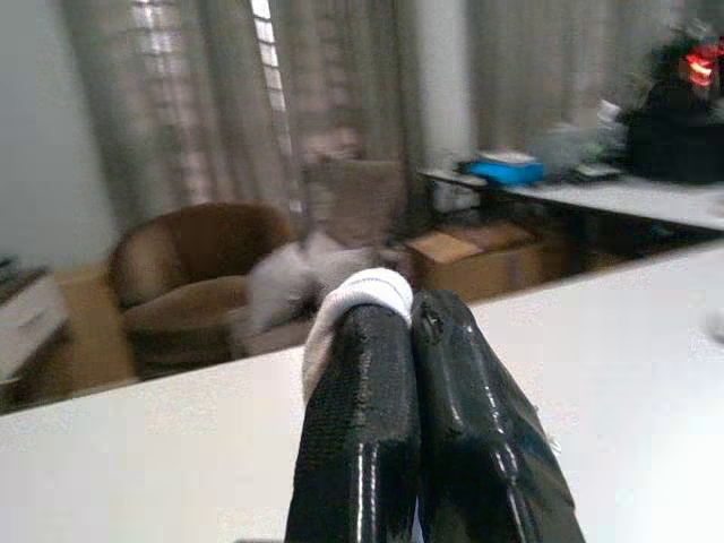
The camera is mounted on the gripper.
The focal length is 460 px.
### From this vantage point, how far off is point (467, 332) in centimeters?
7.7 cm.

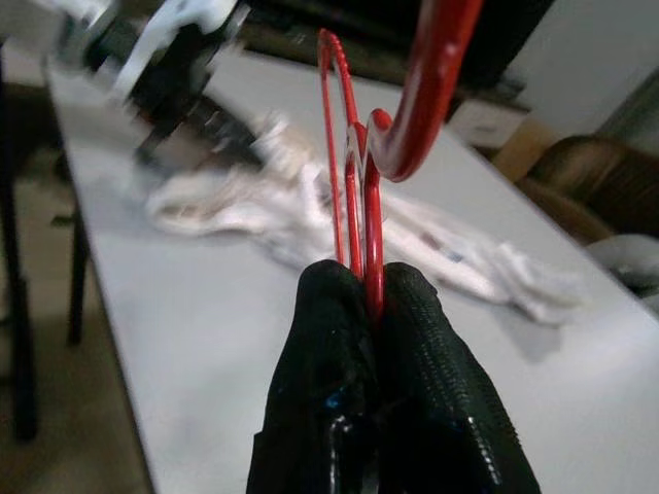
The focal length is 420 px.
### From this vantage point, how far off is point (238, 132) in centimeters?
33.1 cm.

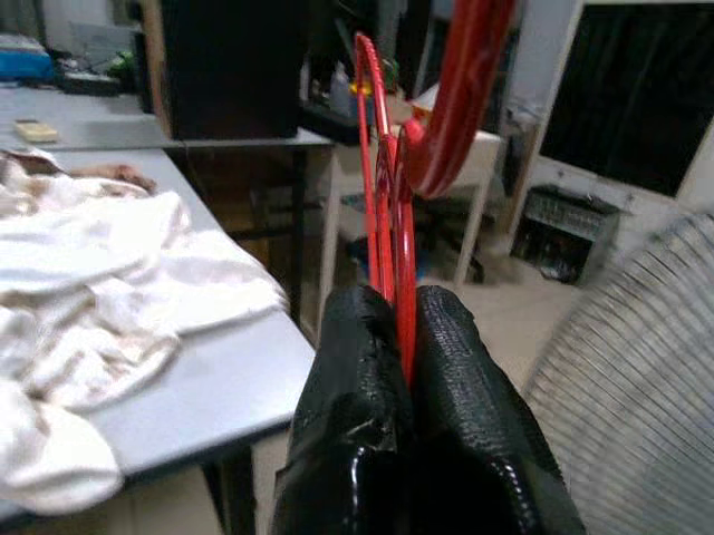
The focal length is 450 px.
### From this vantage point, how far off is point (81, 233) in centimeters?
35.0 cm.

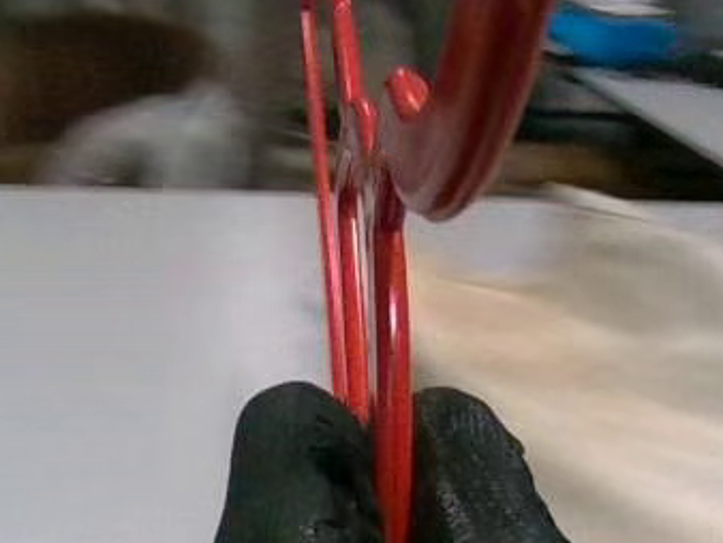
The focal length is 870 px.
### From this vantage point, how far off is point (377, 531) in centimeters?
6.9 cm.

